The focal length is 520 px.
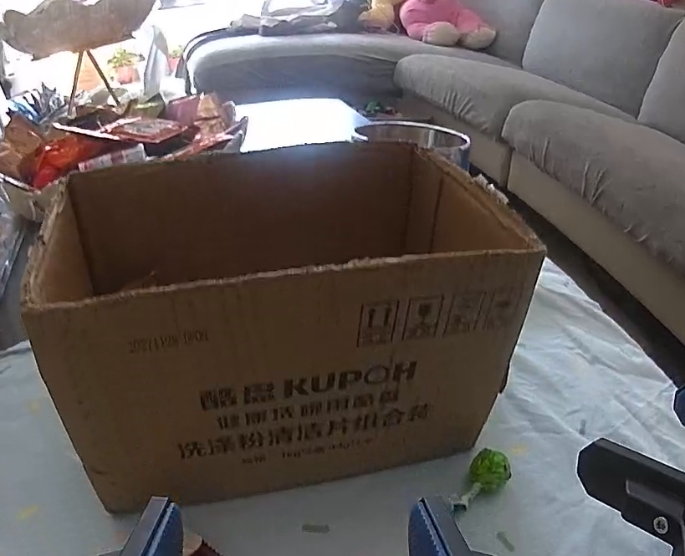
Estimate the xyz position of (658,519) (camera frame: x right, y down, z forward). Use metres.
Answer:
(0.081, 0.055, 0.101)

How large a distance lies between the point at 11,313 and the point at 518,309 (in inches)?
16.99

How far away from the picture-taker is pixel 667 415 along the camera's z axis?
1.130ft

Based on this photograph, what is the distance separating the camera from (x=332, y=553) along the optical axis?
0.802 feet

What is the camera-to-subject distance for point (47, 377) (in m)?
0.185

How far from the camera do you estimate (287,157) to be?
318mm

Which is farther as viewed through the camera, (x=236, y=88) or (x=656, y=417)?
(x=236, y=88)

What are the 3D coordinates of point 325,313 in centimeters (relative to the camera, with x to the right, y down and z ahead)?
(-0.7, 1.4, 20.8)

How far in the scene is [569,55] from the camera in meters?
1.709

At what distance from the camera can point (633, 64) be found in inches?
57.64

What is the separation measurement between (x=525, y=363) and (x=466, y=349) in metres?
0.166

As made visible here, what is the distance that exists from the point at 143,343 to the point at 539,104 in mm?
1269

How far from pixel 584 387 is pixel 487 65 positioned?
63.35 inches

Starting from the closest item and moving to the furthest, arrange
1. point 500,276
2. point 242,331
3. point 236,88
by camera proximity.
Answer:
point 242,331
point 500,276
point 236,88

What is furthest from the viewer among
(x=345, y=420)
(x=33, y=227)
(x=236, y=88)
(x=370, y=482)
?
(x=236, y=88)

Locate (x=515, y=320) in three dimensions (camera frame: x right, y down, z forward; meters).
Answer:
(0.086, 0.019, 0.245)

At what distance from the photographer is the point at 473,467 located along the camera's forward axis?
0.923 feet

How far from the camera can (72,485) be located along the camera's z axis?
263 millimetres

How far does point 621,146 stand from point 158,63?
909 mm

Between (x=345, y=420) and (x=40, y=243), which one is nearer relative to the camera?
(x=40, y=243)

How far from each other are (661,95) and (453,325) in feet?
5.303

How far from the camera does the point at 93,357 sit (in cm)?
18.6

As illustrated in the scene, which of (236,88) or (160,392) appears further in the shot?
(236,88)
